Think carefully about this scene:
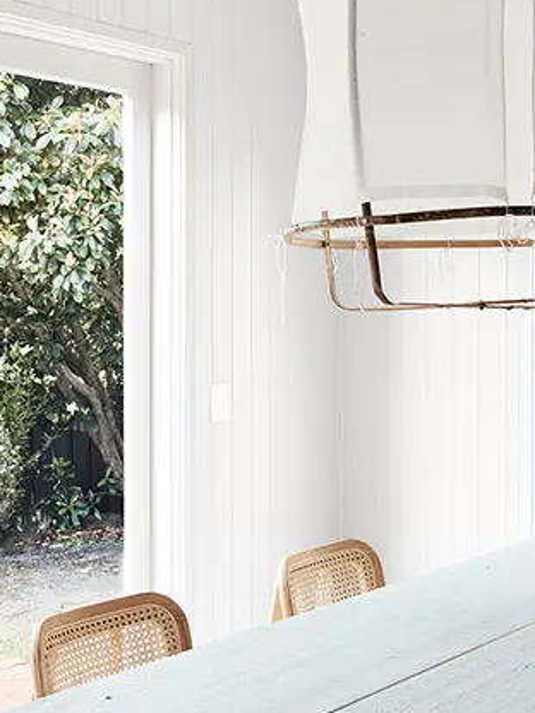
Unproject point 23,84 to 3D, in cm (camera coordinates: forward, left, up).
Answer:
(370, 65, 72)

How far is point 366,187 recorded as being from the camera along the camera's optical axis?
5.97ft

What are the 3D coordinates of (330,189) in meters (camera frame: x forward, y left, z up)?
(1.96, -0.09, 0.24)

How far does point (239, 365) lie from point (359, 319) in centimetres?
60

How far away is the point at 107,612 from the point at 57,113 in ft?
5.77

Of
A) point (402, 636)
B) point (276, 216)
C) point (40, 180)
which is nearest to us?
point (402, 636)

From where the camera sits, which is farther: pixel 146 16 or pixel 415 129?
pixel 146 16

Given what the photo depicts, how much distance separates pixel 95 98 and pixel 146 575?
139 centimetres

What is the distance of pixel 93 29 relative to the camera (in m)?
3.72

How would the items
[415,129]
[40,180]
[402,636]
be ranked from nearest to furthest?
[415,129]
[402,636]
[40,180]

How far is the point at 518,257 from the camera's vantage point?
440cm

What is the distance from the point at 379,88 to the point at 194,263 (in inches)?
90.5

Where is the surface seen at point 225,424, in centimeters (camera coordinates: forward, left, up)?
(421, 13, -21)

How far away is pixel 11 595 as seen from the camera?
3690 mm

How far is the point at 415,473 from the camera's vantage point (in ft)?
15.0

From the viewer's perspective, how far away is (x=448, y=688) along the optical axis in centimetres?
205

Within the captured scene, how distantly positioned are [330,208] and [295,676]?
0.74 meters

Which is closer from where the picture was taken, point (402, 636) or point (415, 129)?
point (415, 129)

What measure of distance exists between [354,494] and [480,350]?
2.26ft

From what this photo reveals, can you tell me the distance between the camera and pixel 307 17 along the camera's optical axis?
2.02 meters

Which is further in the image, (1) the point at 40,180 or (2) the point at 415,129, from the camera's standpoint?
(1) the point at 40,180

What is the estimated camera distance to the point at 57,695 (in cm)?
208

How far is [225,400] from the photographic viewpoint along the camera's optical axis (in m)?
4.20
